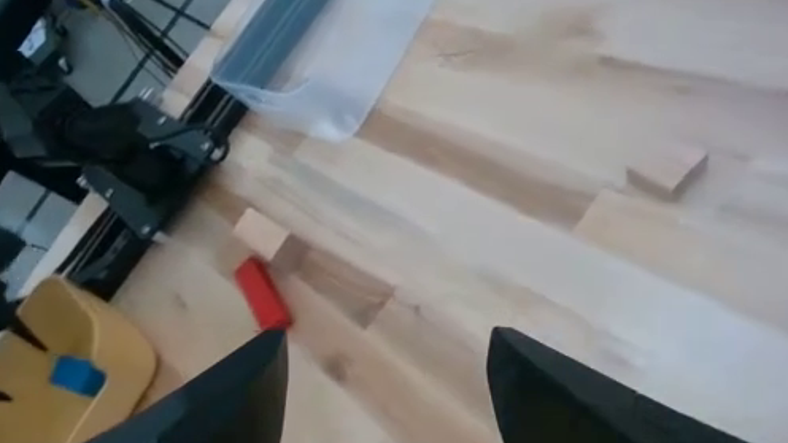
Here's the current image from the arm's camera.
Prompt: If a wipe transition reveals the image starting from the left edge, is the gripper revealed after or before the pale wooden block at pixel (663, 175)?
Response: before

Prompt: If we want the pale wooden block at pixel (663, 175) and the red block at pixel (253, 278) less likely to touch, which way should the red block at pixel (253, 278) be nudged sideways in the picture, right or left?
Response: left

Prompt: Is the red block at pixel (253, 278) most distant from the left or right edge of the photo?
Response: right

